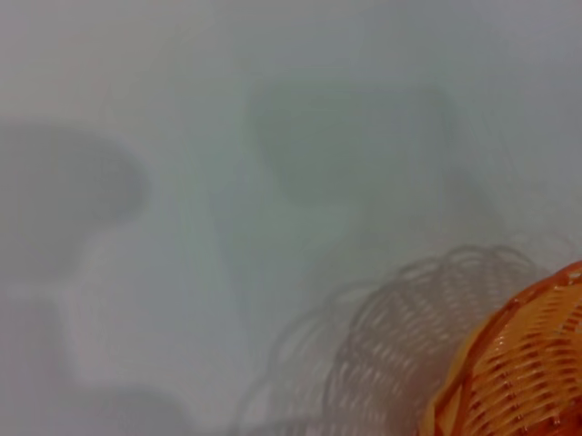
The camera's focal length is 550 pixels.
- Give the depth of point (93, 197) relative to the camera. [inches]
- 7.3 in.
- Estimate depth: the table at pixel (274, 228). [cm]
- 21.6 cm.
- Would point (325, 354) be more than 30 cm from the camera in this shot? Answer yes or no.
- No.
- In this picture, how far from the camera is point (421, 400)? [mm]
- 231 mm.
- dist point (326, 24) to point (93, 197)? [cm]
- 13.6 cm.
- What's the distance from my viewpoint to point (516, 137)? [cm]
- 30.5 cm.
